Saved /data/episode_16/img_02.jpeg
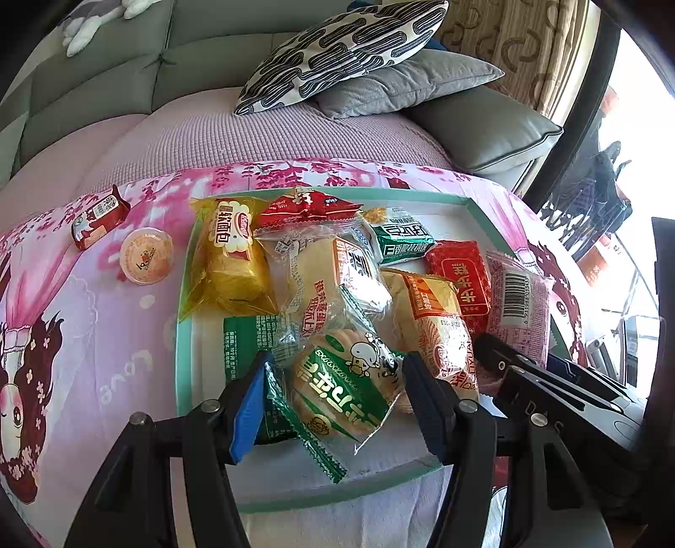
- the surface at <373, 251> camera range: 16 centimeters.
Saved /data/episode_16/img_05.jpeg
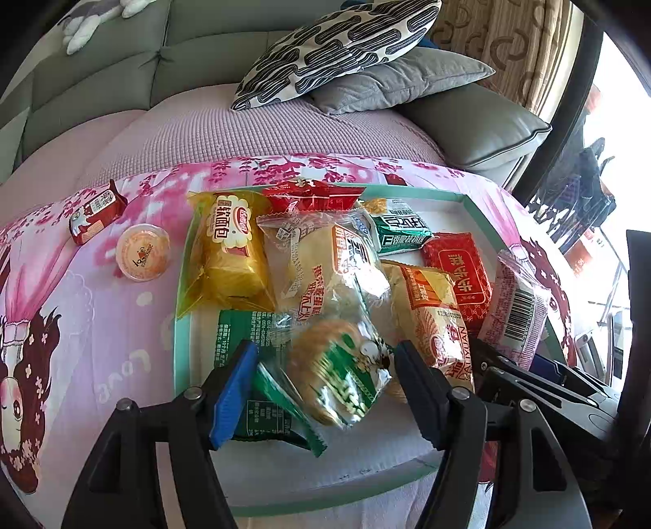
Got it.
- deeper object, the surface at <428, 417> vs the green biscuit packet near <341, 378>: The green biscuit packet near <341, 378>.
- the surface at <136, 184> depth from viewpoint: 23 centimeters.
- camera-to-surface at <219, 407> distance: 7 centimeters.
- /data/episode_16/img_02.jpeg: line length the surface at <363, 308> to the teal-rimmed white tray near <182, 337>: 11 centimeters.
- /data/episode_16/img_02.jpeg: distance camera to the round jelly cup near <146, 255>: 16 centimeters.
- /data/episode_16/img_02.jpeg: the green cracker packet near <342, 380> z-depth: 10 centimeters.
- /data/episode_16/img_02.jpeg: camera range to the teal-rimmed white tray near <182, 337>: 13 centimeters.
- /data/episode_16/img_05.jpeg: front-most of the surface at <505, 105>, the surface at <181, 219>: The surface at <181, 219>.
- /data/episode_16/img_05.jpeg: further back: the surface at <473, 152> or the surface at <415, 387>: The surface at <473, 152>.
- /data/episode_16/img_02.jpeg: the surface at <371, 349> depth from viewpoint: 11 centimeters.
